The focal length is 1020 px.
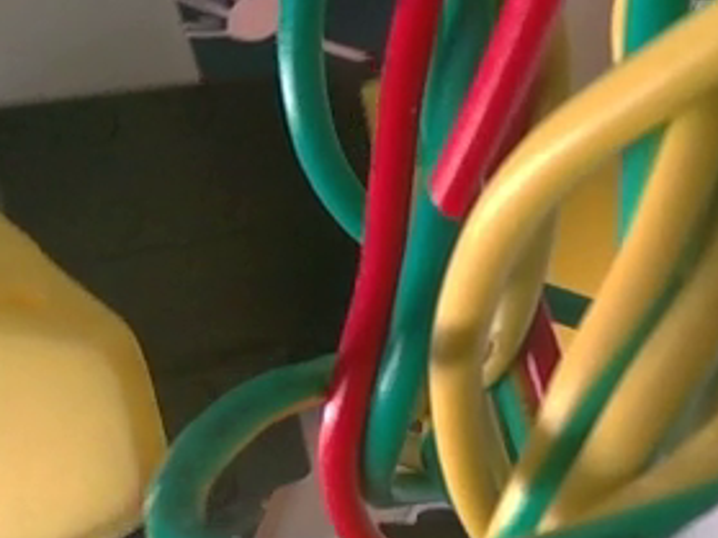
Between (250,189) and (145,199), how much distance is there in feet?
0.053

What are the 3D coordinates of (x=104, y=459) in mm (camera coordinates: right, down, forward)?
(-20, 16, 86)

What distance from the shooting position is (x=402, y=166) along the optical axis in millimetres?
76

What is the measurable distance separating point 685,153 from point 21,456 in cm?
6.1

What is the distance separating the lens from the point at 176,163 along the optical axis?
16.1 cm

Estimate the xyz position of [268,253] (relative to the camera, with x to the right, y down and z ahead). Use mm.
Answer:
(-14, -2, 166)

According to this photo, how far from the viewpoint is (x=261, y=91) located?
0.552 ft

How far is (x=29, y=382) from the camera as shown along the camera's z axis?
3.39 inches

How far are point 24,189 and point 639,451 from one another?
116mm

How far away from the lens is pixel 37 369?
0.282ft

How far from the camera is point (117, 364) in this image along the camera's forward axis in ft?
0.280

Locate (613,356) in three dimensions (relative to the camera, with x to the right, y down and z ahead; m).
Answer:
(0.014, 0.005, 0.055)

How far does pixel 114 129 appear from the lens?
0.519 feet

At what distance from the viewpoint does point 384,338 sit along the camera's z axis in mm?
76

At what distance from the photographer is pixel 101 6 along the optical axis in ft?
0.535
